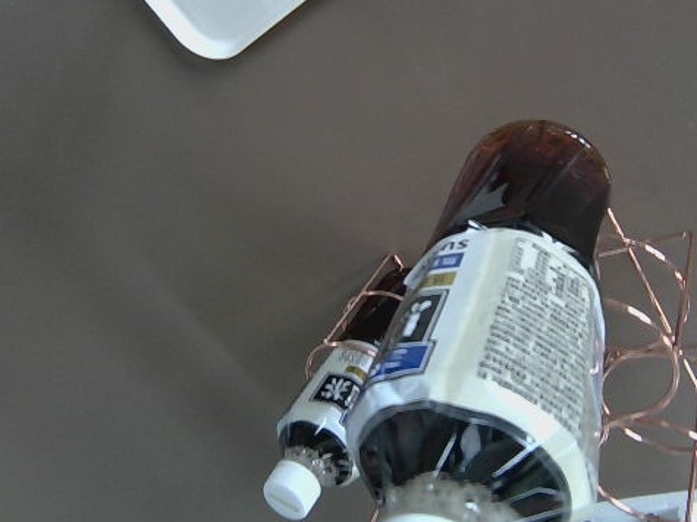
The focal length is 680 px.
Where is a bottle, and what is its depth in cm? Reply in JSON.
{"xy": [476, 415], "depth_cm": 16.1}
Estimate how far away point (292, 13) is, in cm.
45.7
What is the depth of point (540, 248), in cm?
21.2
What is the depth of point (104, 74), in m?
0.530
